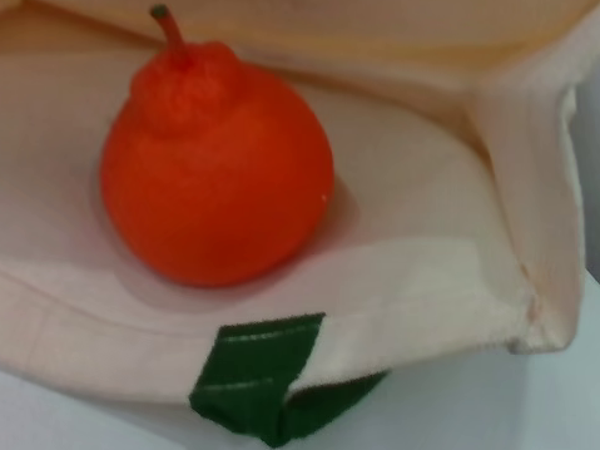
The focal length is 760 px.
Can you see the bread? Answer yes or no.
No.
